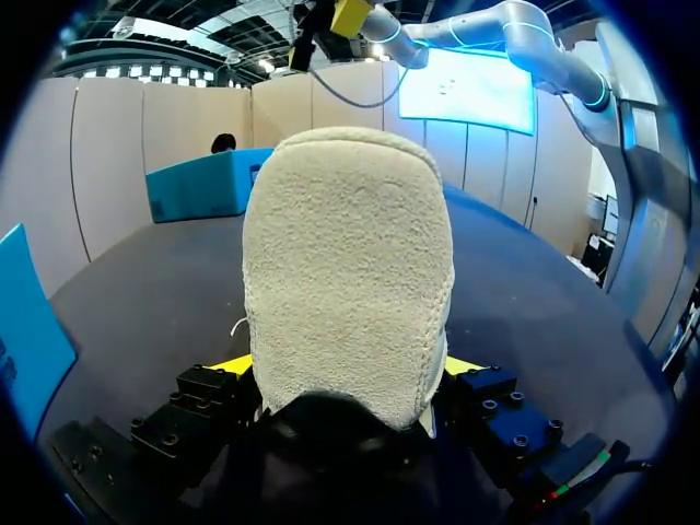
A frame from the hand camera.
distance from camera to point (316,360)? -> around 0.2 ft
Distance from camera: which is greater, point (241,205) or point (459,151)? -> point (459,151)
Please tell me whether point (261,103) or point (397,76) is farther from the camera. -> point (261,103)
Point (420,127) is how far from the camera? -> around 5.9 ft
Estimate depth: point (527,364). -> around 0.4 ft
